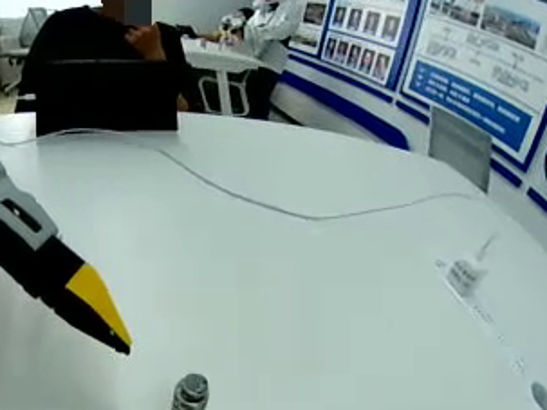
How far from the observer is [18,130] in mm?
497

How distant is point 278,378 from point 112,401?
0.108 meters

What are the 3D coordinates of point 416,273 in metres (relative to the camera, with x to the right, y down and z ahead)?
(0.167, 0.069, 0.416)

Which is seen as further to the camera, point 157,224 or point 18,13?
point 18,13

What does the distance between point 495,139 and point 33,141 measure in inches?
91.17

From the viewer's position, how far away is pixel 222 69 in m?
2.055

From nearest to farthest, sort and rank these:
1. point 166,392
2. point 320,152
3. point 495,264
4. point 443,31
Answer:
point 166,392, point 495,264, point 320,152, point 443,31

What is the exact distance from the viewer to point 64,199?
1.143 feet

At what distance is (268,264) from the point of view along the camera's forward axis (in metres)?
0.340

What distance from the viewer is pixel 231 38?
8.078ft

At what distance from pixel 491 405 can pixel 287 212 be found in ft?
0.986

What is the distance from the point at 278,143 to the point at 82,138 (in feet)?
1.094

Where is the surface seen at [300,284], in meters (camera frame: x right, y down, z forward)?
(0.024, 0.068, 0.328)

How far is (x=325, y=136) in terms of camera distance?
841 mm

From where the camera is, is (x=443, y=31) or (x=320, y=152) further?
(x=443, y=31)

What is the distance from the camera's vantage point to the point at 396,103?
275.3cm

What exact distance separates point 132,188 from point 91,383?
0.834 feet

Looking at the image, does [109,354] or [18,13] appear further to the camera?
[18,13]

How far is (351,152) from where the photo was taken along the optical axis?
0.786 m

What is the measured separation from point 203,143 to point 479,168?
1.407m

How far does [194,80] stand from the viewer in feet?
7.092

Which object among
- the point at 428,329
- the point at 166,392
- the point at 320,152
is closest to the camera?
the point at 166,392

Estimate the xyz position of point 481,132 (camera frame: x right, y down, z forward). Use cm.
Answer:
(94.5, -37.9, 153.4)
